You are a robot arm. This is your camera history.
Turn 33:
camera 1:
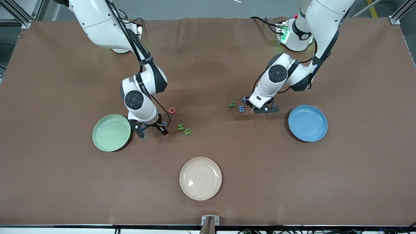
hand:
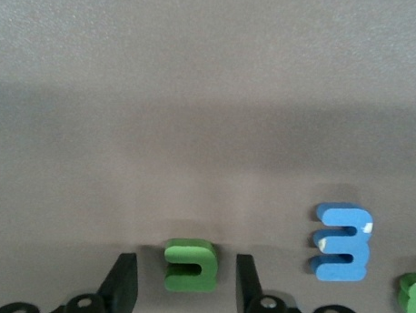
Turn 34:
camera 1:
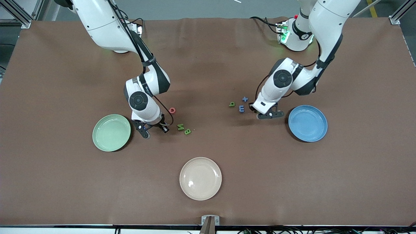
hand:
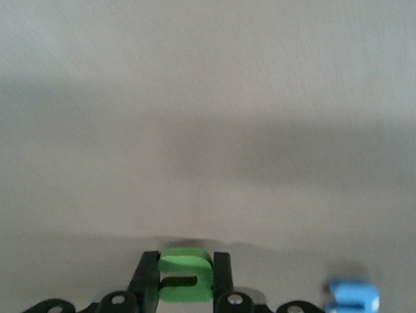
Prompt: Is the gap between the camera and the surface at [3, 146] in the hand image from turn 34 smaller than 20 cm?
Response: yes

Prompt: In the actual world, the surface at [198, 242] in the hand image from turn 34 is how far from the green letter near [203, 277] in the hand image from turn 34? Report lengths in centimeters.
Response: 1.9 cm

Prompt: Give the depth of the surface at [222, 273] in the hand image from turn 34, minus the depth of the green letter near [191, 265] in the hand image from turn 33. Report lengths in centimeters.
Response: -2.7 cm

